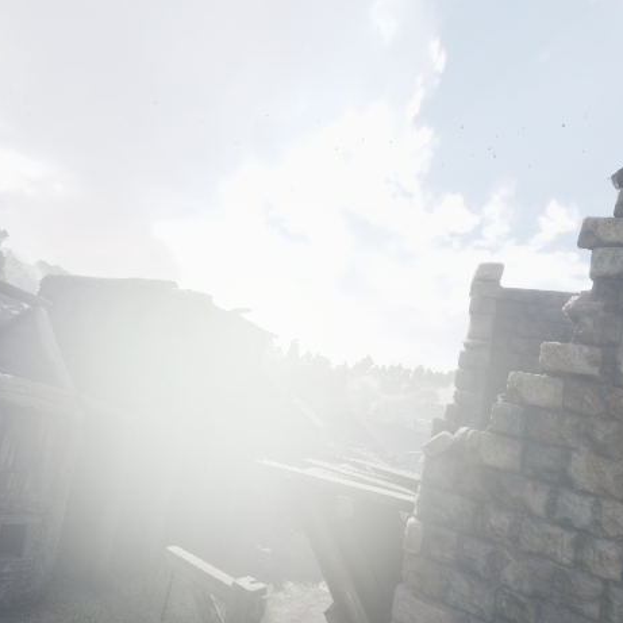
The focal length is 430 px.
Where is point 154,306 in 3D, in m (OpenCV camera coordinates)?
(-6.07, -0.17, 16.05)

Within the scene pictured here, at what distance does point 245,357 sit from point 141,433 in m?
9.48

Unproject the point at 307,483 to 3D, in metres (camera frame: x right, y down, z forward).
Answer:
(-0.10, 2.69, 6.71)

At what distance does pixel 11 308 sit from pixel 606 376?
32057mm

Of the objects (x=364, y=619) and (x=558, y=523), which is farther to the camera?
(x=364, y=619)

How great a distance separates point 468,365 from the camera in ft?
30.7

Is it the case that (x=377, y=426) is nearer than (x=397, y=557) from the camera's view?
No

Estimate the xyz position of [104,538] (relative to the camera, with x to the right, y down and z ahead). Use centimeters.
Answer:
(-675, 741, 1325)

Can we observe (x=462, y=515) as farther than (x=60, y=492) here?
No

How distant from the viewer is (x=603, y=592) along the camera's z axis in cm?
480

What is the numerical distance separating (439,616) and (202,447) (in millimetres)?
17383

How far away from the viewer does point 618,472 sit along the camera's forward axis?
5.04 metres

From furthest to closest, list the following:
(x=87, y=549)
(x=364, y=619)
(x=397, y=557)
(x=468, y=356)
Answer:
1. (x=87, y=549)
2. (x=468, y=356)
3. (x=397, y=557)
4. (x=364, y=619)

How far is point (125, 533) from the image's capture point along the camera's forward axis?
1698cm

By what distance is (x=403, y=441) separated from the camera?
71800 millimetres

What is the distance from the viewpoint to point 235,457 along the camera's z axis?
1999cm

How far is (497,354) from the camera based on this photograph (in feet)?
36.1

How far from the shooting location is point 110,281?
58.3ft

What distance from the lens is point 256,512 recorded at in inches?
963

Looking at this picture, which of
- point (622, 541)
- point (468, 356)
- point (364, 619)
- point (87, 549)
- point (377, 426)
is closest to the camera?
point (622, 541)

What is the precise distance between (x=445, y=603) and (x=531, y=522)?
55.2 inches

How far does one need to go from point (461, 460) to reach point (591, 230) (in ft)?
10.7

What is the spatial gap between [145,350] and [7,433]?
18.5ft
